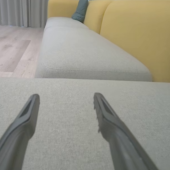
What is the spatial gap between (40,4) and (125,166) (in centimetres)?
385.6

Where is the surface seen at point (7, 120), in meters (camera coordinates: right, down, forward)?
(-0.146, 0.067, 0.241)

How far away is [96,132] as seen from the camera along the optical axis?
0.822ft

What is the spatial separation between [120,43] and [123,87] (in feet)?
2.60

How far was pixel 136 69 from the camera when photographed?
68.9 cm

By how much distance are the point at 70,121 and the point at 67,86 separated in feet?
0.47

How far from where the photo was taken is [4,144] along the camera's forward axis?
0.06 metres

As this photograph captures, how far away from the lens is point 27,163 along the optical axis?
18.1cm

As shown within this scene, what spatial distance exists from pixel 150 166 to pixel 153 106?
32.2 cm

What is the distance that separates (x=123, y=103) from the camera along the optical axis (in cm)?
34.1

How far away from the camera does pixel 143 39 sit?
863 mm

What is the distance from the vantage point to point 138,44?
90.4 cm

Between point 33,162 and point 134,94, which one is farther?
point 134,94

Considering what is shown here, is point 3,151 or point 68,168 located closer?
point 3,151

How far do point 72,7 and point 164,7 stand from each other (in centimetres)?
211.9

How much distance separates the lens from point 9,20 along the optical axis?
3142 millimetres

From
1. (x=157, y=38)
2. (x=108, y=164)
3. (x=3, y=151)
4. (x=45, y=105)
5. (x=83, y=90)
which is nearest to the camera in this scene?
(x=3, y=151)

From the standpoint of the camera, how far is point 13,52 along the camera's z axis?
1.59 meters

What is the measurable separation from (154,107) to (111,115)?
304 mm

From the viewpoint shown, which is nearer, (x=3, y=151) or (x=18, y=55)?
(x=3, y=151)

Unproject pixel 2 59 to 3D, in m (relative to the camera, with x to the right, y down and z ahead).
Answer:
(-0.880, -0.275, 1.370)

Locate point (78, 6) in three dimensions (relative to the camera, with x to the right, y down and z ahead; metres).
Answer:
(-0.110, -1.341, 2.322)

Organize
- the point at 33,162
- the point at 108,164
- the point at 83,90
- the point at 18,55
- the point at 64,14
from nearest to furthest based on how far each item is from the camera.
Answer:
the point at 33,162, the point at 108,164, the point at 83,90, the point at 18,55, the point at 64,14
